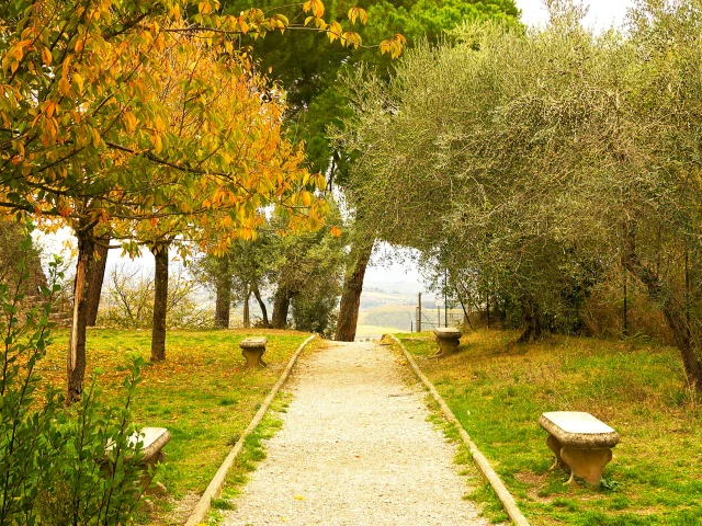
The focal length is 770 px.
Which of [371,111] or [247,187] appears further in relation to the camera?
[371,111]

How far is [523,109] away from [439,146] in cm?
251

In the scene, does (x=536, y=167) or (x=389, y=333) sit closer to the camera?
(x=536, y=167)

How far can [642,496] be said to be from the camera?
21.6ft

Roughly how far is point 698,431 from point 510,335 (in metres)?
10.4

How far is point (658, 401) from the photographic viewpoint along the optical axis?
10210mm

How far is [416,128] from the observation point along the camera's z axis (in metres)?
14.2

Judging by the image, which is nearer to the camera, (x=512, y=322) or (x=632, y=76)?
(x=632, y=76)

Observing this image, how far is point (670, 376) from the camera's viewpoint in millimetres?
11775

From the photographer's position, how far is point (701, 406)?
389 inches

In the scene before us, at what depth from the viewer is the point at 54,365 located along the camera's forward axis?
606 inches

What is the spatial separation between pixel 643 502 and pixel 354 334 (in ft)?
67.9

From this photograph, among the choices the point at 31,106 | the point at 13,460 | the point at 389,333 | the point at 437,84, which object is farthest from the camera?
the point at 389,333

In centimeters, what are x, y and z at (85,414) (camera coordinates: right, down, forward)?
(-148, 85, 430)

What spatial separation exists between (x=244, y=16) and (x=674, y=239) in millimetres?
6993

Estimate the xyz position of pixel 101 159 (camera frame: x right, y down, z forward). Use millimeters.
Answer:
(-2014, -836, 6231)

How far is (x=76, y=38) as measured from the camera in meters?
4.64

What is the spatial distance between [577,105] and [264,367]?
8.52 metres

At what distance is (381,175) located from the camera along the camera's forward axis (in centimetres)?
1413

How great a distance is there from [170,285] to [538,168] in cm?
1921

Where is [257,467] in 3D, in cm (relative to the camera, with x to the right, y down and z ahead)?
(-98, 214, 809)

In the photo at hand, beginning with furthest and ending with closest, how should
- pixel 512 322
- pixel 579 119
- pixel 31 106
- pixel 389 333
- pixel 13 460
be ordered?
1. pixel 389 333
2. pixel 512 322
3. pixel 579 119
4. pixel 31 106
5. pixel 13 460

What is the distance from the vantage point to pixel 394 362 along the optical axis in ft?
58.3
